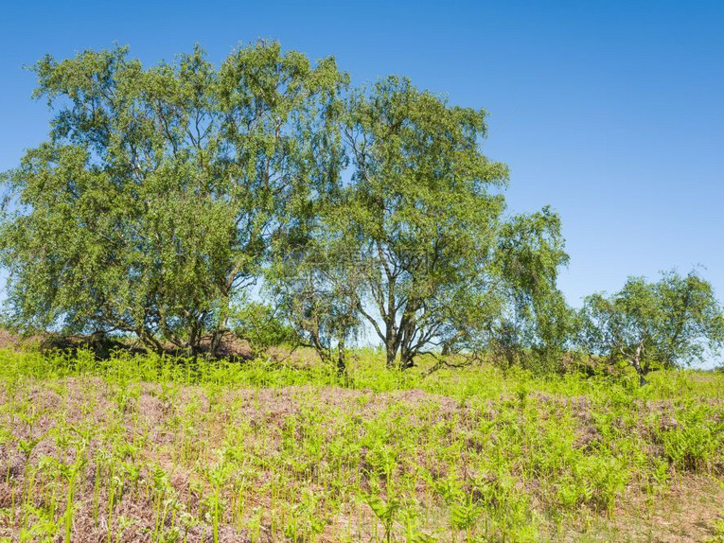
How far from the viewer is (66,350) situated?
25853 mm

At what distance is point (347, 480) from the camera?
28.6 feet

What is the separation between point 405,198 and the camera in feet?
85.9

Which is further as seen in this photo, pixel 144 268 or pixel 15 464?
pixel 144 268

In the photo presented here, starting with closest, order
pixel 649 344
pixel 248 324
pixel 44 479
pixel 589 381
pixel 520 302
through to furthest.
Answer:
pixel 44 479, pixel 589 381, pixel 248 324, pixel 520 302, pixel 649 344

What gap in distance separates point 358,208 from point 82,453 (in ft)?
65.9

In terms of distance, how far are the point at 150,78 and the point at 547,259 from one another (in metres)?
22.9

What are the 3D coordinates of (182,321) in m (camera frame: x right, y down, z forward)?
(-8.79, 2.43, 25.02)

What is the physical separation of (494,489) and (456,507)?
2149 millimetres

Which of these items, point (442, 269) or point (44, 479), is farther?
point (442, 269)

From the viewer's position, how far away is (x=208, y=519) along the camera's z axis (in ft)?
18.6

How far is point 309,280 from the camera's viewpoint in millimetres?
24721

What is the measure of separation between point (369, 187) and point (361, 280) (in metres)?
6.50

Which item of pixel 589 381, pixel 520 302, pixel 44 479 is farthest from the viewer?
pixel 520 302

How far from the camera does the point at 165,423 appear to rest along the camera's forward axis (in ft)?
34.7

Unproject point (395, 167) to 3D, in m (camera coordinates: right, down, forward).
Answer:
(1.78, -5.58, 27.70)

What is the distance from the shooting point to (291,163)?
27.5 metres

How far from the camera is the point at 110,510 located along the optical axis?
6291 millimetres

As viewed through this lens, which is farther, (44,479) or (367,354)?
(367,354)

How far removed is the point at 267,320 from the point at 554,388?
1289 cm

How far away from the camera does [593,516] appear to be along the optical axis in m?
8.31

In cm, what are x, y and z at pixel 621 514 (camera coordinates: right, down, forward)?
(421, 394, 840)

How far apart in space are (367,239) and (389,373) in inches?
440
